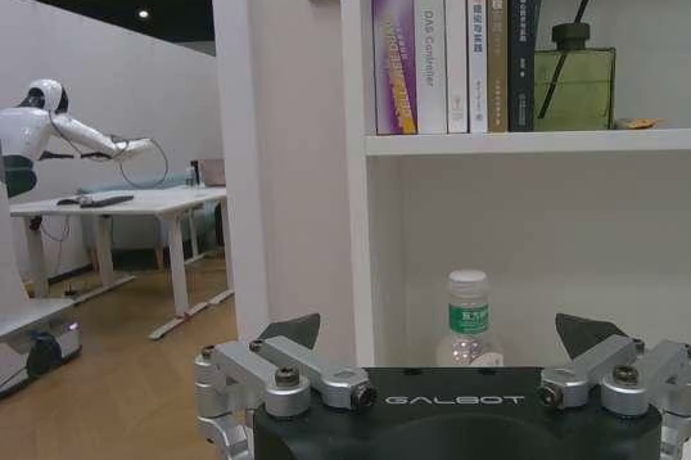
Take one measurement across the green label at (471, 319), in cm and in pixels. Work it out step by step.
Physical size ≈ 3.8 cm
Edge pixels: (450, 319), (487, 319)
Size in the image = 487 - 450 = 37 px
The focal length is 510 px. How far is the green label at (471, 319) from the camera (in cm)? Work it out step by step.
Distance from the camera = focal length * physical size / size in the image = 510 * 3.8 / 37 = 52.4 cm
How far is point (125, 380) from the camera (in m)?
2.324
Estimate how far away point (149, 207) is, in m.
2.928
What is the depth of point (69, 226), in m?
3.969
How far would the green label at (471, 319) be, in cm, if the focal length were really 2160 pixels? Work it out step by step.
Distance from the camera = focal length * physical size / size in the image = 2160 * 3.8 / 37 = 221.8 cm
